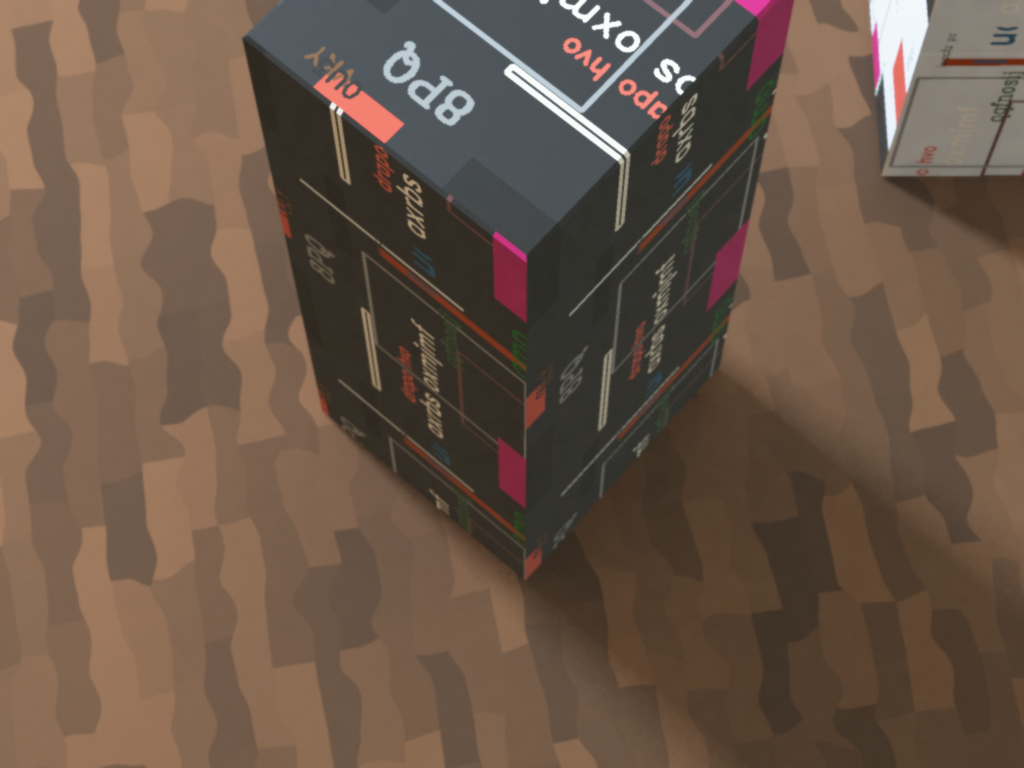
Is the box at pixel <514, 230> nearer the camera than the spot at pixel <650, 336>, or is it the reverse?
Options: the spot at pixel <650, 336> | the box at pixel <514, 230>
the box at pixel <514, 230>
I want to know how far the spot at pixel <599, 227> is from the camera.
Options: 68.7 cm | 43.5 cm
43.5 cm
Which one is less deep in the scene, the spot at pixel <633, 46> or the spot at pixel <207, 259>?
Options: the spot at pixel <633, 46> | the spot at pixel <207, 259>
the spot at pixel <633, 46>
